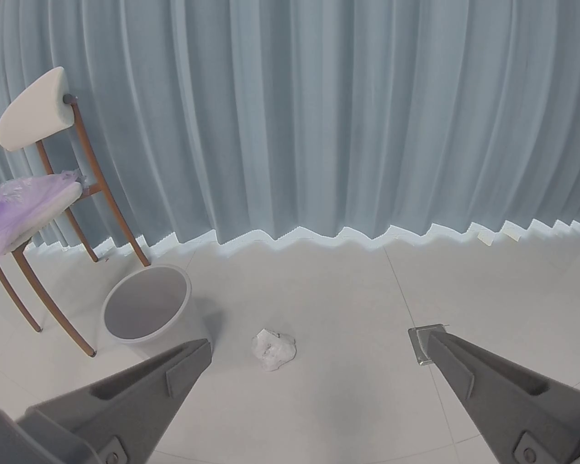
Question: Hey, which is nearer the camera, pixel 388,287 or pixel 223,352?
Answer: Pretty sure it's pixel 223,352.

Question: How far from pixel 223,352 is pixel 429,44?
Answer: Roughly 41.9 inches.

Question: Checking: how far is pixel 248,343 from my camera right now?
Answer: Close to 24.7 inches.

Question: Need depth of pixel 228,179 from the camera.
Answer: Depth: 33.2 inches.

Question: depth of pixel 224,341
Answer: Pixel 224,341 sits about 25.1 inches away.

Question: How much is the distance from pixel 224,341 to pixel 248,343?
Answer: Estimated: 2.9 inches.

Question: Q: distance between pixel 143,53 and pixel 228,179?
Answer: It's about 20.2 inches.

